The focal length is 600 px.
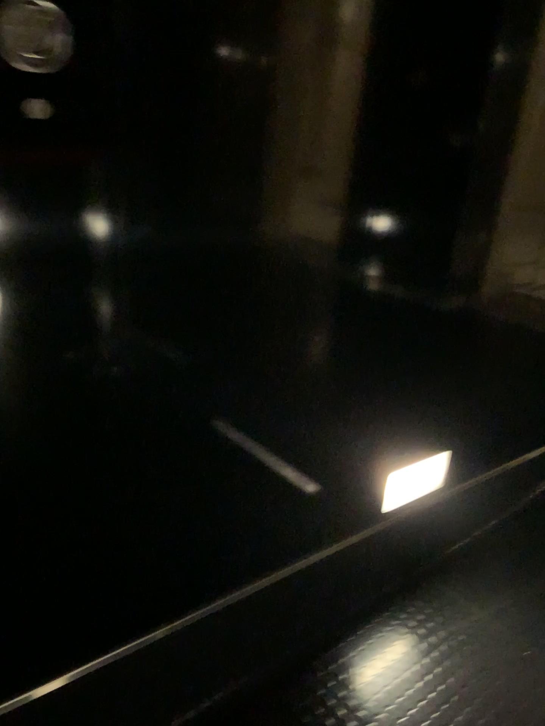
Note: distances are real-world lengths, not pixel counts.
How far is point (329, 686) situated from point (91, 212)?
1158 mm

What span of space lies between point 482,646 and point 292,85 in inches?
54.3

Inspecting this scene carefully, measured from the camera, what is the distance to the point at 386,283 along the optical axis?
1251mm

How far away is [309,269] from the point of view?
1082 mm

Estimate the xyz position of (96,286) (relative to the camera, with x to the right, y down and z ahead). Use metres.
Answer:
(-0.24, -0.09, 0.82)

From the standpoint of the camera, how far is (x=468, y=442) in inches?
69.7

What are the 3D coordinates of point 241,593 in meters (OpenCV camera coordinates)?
(-0.06, 0.51, 1.28)

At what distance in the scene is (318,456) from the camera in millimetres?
1301

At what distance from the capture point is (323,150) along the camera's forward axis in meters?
1.00

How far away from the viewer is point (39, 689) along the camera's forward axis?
1.00m

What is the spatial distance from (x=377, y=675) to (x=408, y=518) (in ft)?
1.41

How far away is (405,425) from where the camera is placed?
59.1 inches

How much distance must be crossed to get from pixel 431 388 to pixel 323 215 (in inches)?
25.6

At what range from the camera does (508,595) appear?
1.68 m

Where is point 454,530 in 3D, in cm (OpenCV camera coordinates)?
(58, 55, 189)

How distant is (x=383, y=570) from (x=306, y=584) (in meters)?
0.32

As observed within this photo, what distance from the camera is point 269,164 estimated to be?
948mm
